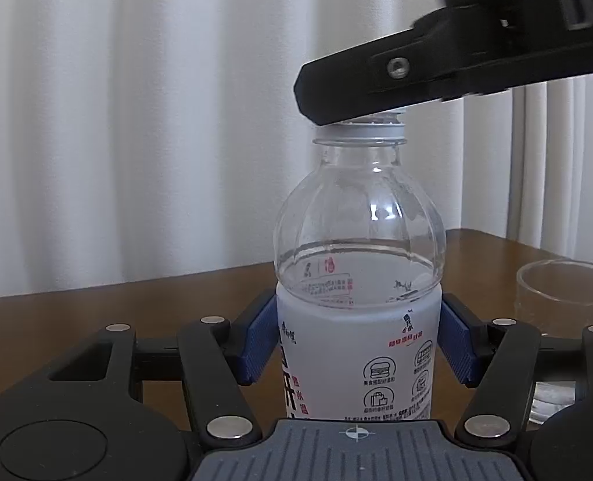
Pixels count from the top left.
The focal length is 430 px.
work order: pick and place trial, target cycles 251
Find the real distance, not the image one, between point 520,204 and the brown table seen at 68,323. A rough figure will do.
My estimate is 709mm.
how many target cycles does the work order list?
251 cycles
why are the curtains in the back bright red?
they aren't red, the curtains are white or off-white.
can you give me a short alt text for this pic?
a black robotic gripper around an object on a brown wooden table, with pale curtains behind.
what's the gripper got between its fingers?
a clear plastic bottle with a white label
